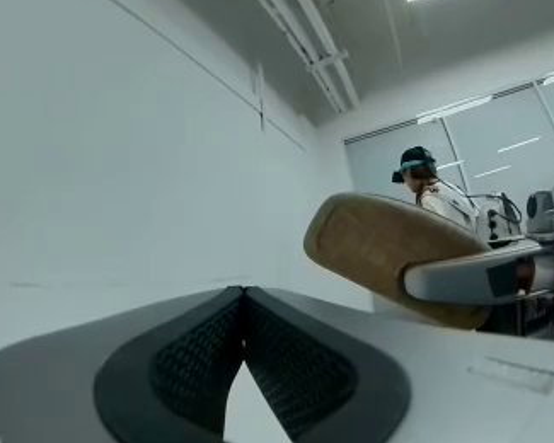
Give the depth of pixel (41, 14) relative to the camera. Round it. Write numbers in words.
forty-two centimetres

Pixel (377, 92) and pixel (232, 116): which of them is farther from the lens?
pixel (377, 92)

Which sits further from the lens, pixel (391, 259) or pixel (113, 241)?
pixel (113, 241)

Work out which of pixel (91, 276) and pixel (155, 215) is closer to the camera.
pixel (91, 276)

